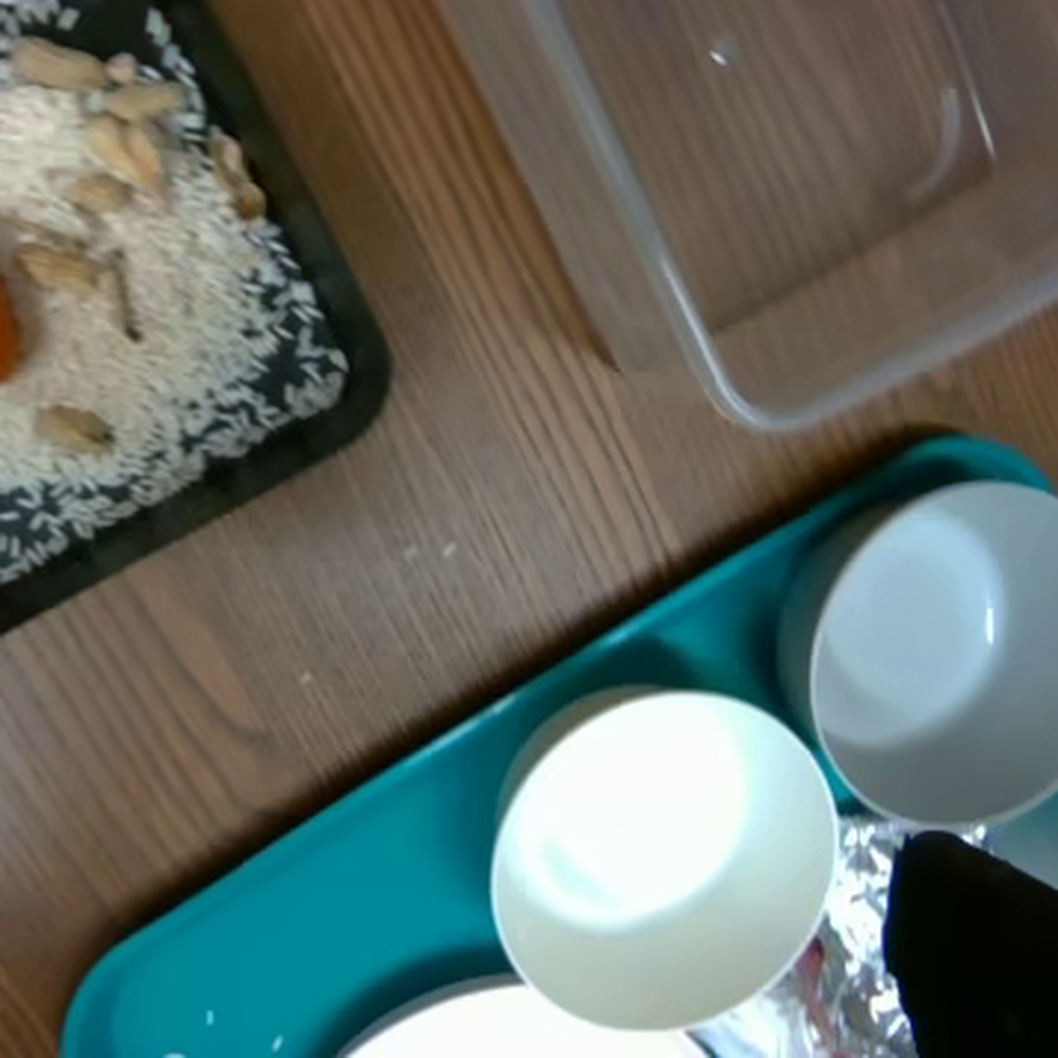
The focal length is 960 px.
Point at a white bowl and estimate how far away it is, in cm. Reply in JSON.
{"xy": [953, 628], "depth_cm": 36.3}
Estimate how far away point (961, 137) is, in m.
0.342
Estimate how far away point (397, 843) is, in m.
0.346
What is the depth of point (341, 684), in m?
0.337
